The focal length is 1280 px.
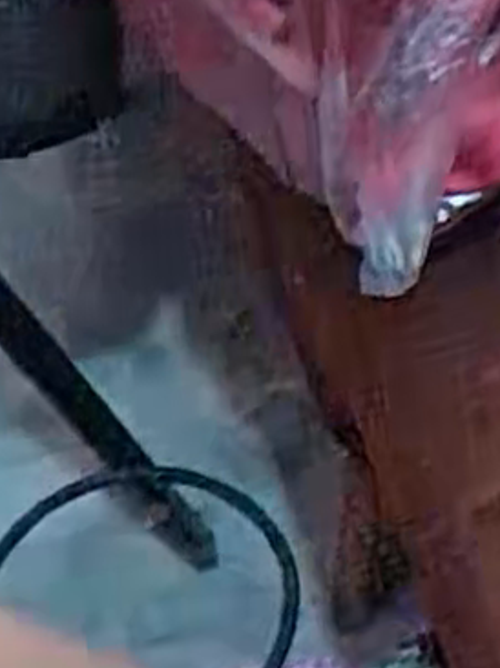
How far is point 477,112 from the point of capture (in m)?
0.40

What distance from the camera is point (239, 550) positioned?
983 mm

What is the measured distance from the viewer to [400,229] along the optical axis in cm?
37.7

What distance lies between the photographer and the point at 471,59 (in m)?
0.36

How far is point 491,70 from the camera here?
0.39 metres

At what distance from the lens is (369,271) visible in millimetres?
375

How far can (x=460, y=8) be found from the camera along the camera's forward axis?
35.6cm

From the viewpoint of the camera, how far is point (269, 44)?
1.368ft
